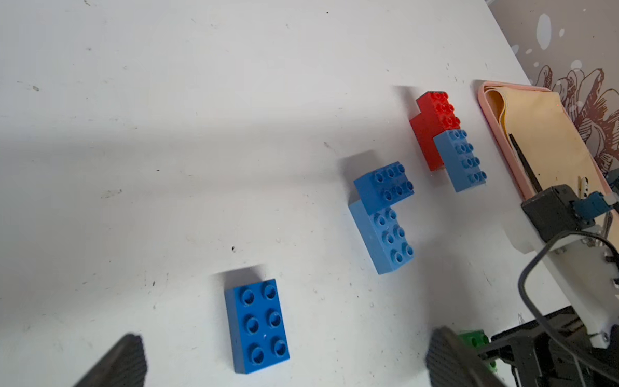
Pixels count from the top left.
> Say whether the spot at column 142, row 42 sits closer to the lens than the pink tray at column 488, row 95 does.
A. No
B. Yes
B.
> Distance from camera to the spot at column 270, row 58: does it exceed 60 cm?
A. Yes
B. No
B.
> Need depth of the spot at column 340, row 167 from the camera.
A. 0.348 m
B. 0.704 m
A.
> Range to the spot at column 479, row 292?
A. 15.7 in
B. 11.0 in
A.
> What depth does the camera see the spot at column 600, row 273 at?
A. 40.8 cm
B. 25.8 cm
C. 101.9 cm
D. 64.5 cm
B.
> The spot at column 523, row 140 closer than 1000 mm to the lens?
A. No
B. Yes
B.
